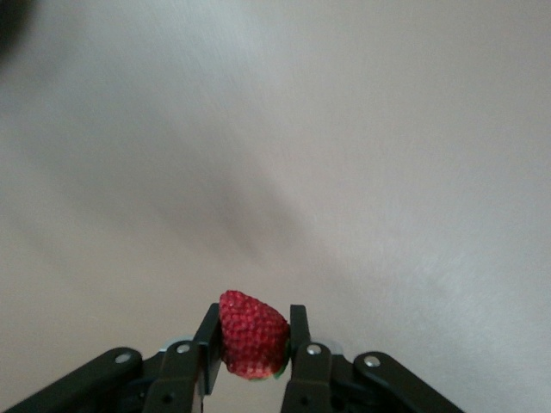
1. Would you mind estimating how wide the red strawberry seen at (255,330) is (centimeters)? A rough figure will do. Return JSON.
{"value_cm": 3}
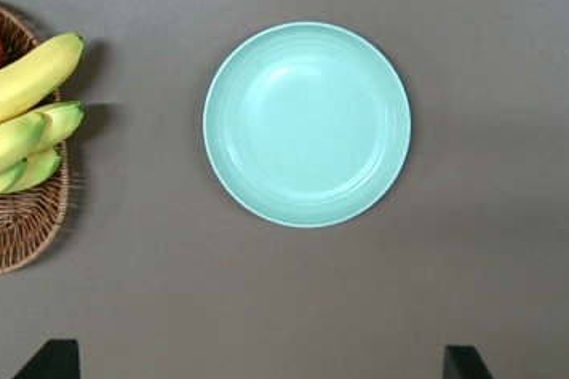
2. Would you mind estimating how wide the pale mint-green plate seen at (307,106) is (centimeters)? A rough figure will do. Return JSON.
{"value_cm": 20}
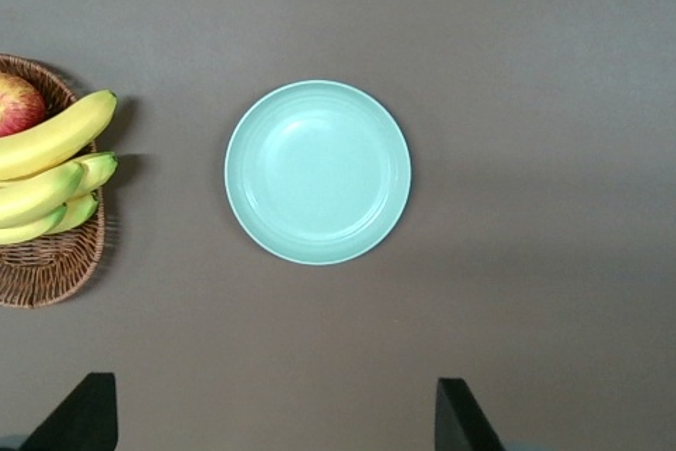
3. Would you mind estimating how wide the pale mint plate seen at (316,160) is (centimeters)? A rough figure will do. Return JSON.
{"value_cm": 20}
